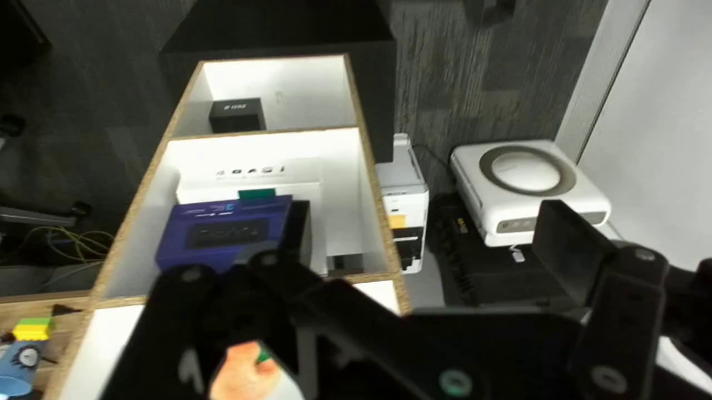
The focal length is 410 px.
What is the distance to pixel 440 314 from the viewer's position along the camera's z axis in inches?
3.72

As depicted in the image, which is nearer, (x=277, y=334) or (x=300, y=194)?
(x=277, y=334)

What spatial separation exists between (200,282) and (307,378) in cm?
3.6

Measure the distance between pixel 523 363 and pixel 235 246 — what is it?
44.2 centimetres

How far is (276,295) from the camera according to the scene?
0.341 ft

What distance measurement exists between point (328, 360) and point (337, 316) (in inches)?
0.93

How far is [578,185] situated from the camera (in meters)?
1.223

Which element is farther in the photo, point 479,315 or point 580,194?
point 580,194

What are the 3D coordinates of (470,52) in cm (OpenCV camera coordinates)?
(32.5, -43.0, 117.1)

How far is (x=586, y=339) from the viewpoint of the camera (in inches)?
2.95

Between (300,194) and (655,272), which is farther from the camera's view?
(300,194)

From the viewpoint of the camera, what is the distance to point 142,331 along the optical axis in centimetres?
8.6

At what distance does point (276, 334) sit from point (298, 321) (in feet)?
0.070

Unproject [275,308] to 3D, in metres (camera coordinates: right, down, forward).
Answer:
(-0.023, 0.030, 0.114)

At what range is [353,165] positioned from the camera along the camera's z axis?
1.958 ft

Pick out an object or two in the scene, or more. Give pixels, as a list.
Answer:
- blue box (217, 227)
- white box (245, 180)

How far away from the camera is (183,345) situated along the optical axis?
0.082 m

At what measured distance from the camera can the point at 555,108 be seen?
1316 millimetres
